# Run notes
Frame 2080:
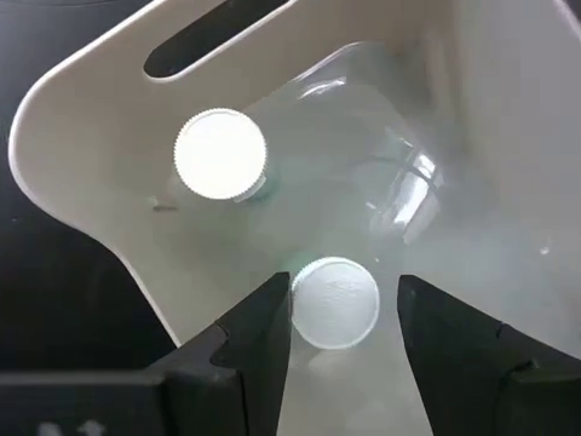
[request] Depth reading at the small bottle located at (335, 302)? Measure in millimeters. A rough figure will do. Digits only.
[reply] 98
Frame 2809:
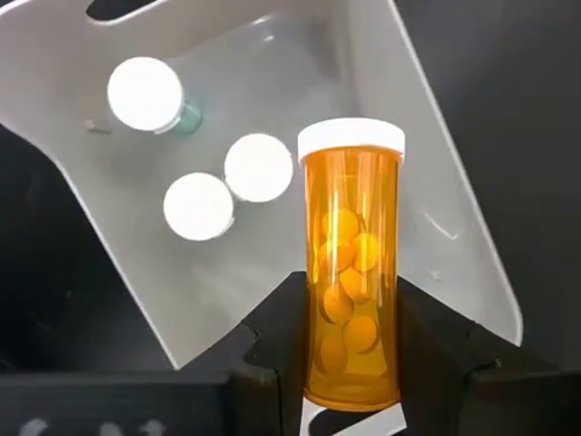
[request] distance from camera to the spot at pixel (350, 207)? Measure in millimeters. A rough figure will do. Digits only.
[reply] 87
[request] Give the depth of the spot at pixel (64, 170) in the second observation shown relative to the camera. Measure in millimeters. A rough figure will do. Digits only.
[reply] 153
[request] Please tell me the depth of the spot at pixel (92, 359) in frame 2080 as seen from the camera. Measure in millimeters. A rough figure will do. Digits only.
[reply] 184
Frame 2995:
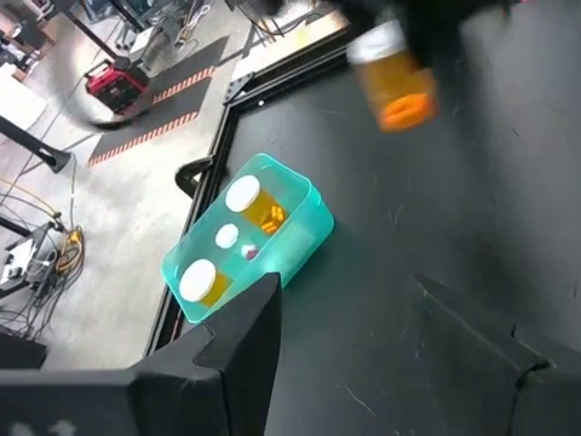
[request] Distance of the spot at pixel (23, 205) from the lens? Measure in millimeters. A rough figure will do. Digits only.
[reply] 3702
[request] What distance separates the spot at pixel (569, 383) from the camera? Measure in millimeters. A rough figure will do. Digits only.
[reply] 48
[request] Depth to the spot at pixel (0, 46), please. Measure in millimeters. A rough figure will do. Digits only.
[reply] 4452
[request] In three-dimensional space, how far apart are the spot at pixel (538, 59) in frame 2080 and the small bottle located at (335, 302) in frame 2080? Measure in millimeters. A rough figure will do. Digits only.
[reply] 85
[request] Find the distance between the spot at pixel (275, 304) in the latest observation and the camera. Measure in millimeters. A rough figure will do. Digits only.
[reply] 91
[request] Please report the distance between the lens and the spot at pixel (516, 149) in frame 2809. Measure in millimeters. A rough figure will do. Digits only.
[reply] 219
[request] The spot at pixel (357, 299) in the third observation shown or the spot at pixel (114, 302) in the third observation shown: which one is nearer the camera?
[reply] spot at pixel (357, 299) in the third observation shown
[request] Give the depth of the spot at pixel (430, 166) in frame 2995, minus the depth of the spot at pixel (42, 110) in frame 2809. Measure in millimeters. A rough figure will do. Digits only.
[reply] 240
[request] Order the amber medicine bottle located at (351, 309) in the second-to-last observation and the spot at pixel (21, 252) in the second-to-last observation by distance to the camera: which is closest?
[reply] amber medicine bottle located at (351, 309) in the second-to-last observation
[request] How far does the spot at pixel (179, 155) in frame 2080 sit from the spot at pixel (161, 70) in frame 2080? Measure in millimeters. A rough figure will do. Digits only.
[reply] 88
